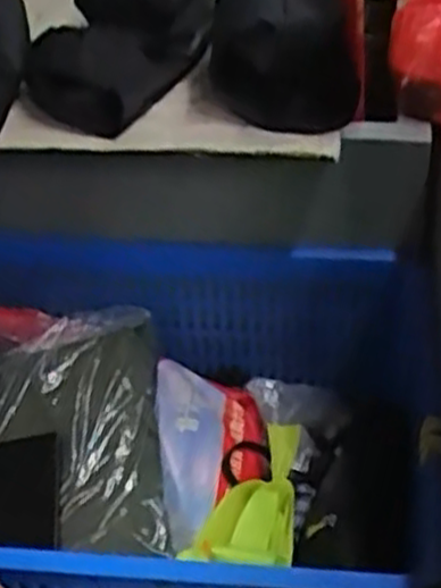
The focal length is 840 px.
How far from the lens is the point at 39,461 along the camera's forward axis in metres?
0.863

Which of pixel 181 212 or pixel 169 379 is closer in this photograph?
pixel 181 212

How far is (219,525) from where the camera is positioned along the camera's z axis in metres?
0.873

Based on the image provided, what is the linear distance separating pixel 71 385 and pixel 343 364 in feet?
1.021

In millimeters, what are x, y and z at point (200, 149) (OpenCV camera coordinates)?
(-18, -134, 794)

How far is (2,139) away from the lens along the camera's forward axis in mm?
835

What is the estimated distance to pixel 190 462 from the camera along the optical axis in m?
0.898

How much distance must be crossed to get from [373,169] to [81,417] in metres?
0.383

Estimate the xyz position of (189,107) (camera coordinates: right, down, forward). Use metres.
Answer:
(-0.030, -0.186, 0.855)

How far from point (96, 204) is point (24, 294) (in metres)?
0.175

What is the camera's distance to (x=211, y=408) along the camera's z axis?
0.962 meters

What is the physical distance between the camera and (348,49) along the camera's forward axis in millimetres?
834

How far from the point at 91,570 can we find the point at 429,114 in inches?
20.45

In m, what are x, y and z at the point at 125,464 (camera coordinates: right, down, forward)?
(-0.094, 0.170, 0.843)

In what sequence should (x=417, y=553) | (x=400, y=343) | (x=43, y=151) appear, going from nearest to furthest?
(x=417, y=553) → (x=43, y=151) → (x=400, y=343)

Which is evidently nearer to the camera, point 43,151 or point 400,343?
point 43,151

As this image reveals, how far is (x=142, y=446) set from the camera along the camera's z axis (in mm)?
860

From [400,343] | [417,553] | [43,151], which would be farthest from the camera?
[400,343]

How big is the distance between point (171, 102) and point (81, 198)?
131 mm

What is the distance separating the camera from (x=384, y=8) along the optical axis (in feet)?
3.180

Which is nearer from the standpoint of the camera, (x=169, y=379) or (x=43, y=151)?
(x=43, y=151)

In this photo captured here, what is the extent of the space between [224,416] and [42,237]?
0.919 ft

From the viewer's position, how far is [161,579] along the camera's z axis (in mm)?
630
